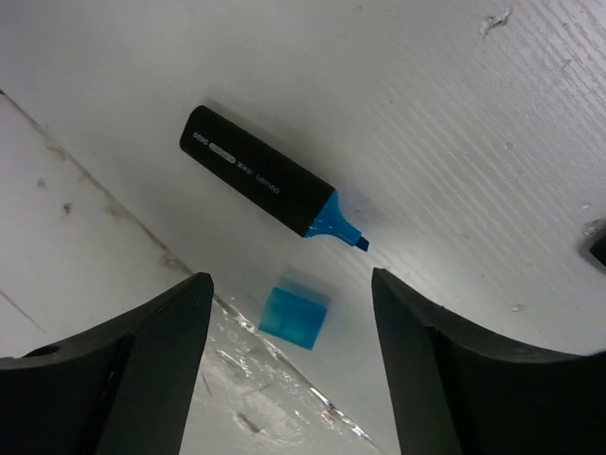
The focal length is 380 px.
Of the blue cap located at <294, 319> and point <296, 53>, the more remote from the camera is the blue cap located at <294, 319>.
The actual distance between point <383, 209> and point <536, 57> is close to 81 mm.
Looking at point <536, 57> and point <142, 94>, the one further back is point <142, 94>.
In this photo, of the blue highlighter located at <257, 185> and point <477, 438>, the more distant one is the blue highlighter located at <257, 185>.
